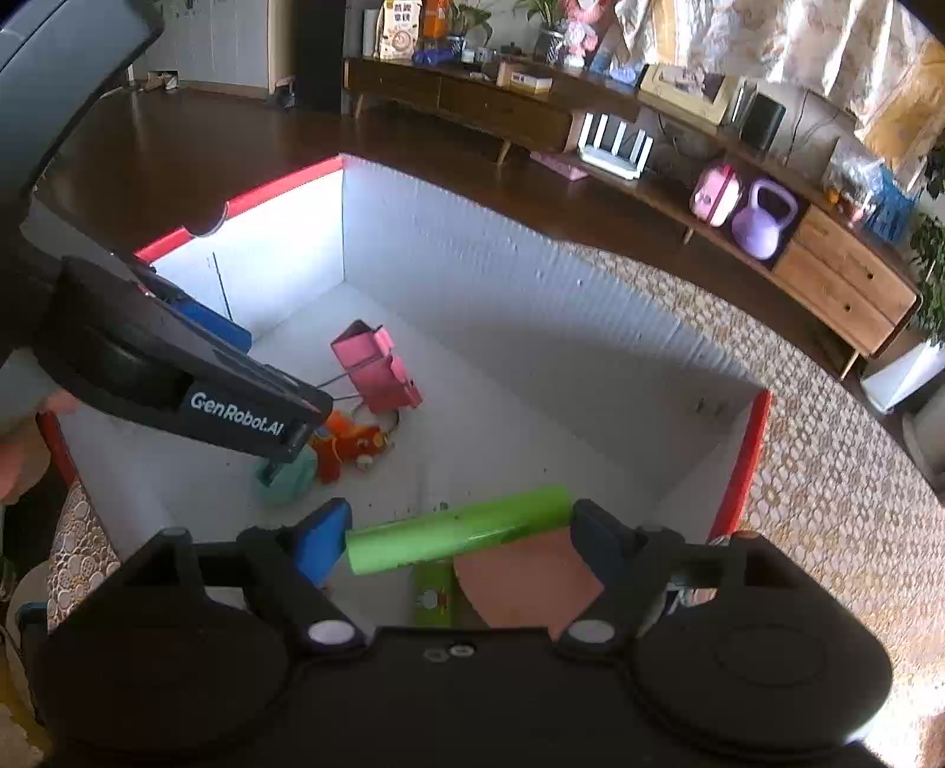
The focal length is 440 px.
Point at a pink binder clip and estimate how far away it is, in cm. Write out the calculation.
Location: (378, 373)
Edge pixels: (350, 325), (398, 410)
Size in the image = √((398 - 350)² + (410 - 325)²) = 98 px
Physical size ≈ 5.4 cm
Depth = focal length · physical size / size in the image = 440 · 5.4 / 98 = 24.2 cm
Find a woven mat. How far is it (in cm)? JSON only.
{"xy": [827, 473], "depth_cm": 27.9}
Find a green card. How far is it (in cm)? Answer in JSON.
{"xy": [434, 594], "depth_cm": 18.3}
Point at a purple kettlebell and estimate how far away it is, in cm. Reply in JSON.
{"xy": [762, 222], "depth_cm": 109.1}
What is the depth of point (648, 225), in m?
1.491
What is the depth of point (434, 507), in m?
0.220
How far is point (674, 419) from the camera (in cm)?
20.8
